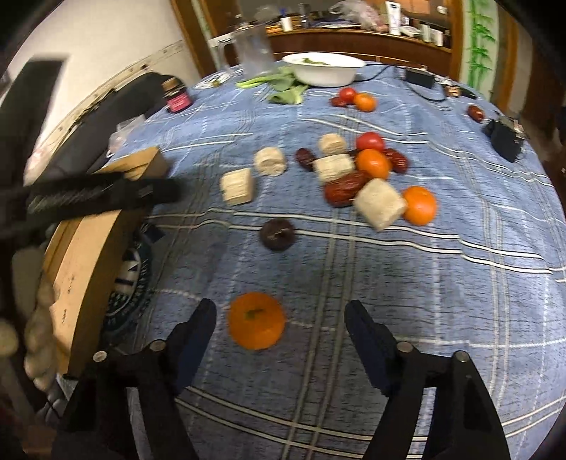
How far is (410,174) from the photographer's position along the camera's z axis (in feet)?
0.612

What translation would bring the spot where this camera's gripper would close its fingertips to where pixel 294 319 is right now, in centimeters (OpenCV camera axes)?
(0.9, 1.5, 1.2)

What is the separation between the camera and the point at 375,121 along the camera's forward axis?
22.7 centimetres

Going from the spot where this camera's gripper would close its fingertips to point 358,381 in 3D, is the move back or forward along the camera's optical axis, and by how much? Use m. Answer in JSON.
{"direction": "back", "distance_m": 0.019}

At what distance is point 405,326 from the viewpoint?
0.397 ft

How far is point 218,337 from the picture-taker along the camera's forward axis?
0.471 feet

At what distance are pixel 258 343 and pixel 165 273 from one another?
0.117 meters

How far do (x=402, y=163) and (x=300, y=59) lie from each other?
1.114 ft

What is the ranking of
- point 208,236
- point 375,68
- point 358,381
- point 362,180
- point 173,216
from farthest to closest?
point 375,68
point 173,216
point 208,236
point 362,180
point 358,381

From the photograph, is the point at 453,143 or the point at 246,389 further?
the point at 453,143

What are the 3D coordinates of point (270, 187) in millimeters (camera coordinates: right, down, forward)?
(-9, -55, 209)

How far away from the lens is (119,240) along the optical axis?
7.45 inches

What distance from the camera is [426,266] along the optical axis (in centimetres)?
13.8

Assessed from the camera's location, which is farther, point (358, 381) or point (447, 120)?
point (447, 120)

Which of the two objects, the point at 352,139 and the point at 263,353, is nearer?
the point at 263,353

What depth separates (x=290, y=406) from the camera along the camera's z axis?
0.110 meters

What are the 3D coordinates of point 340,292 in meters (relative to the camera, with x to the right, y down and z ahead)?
(0.042, 0.034, 0.144)

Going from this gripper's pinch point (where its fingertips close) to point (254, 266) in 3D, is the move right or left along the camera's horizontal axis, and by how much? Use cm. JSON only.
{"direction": "left", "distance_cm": 2.1}

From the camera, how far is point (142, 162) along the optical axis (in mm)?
264

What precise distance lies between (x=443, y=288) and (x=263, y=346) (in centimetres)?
13.5

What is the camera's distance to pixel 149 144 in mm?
329

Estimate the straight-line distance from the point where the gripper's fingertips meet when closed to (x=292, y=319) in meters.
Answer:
0.021

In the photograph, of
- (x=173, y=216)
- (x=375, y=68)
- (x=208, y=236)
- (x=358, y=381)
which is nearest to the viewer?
(x=358, y=381)

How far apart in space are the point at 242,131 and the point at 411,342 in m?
0.311

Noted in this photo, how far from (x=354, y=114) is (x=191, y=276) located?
28.7 cm

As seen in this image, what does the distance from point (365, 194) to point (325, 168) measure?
0.049m

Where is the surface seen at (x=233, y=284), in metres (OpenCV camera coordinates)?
(-0.036, 0.031, 0.163)
